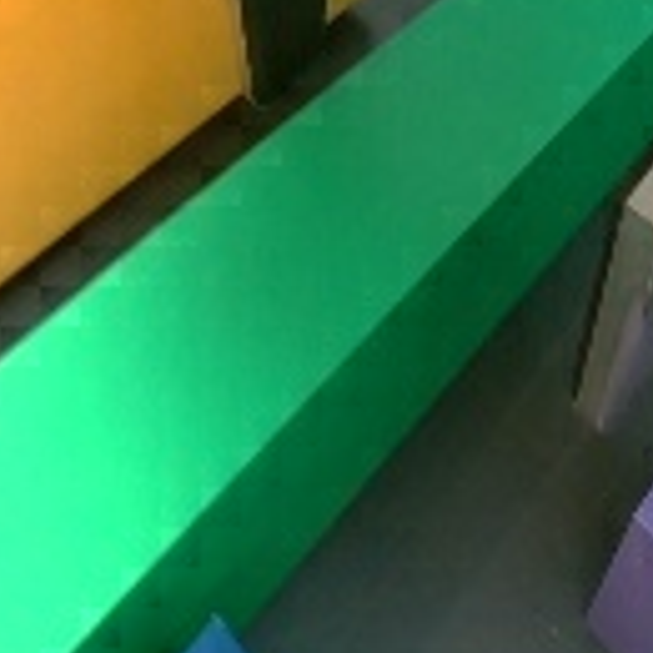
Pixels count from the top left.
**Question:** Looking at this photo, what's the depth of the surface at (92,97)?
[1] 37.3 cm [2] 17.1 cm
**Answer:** [2] 17.1 cm

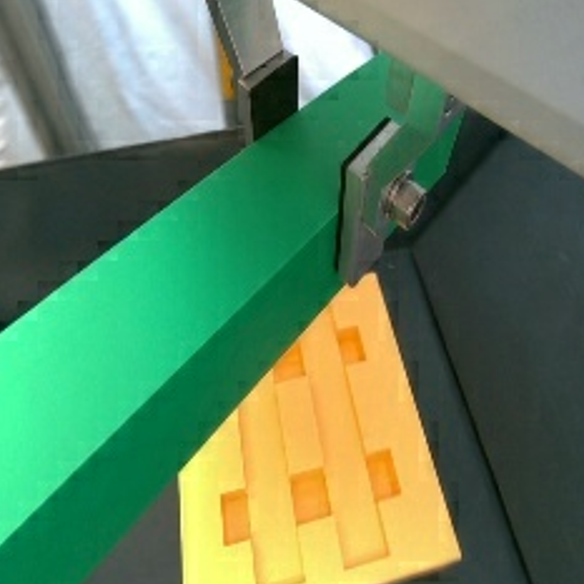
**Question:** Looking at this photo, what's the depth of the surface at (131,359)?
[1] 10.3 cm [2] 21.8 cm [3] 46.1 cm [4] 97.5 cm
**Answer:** [1] 10.3 cm

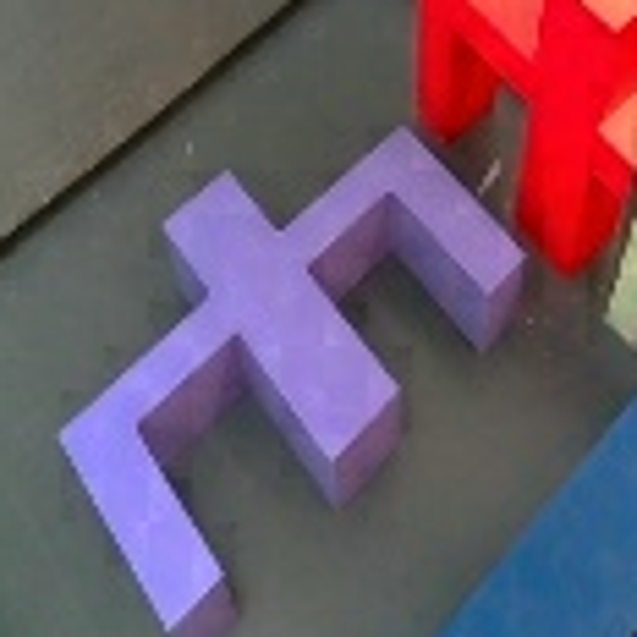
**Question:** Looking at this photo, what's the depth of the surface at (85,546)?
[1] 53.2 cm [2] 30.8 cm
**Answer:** [2] 30.8 cm

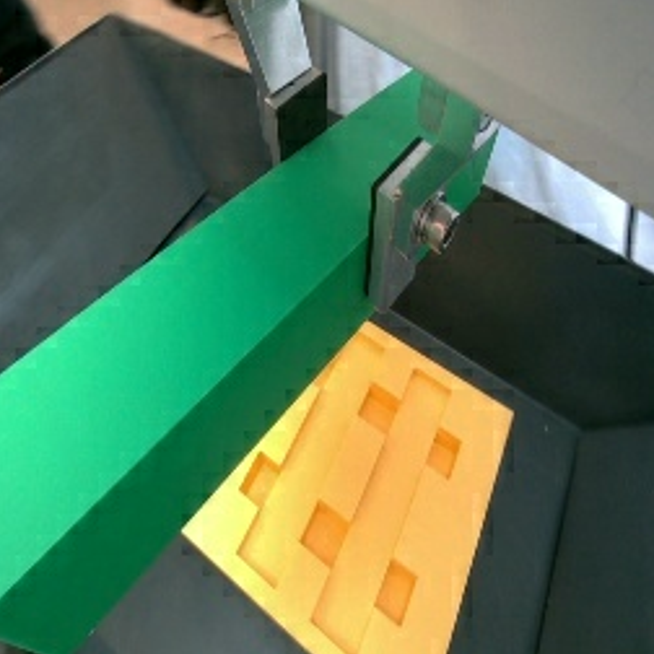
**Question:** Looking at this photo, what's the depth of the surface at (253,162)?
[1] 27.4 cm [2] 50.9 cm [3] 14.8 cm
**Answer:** [2] 50.9 cm

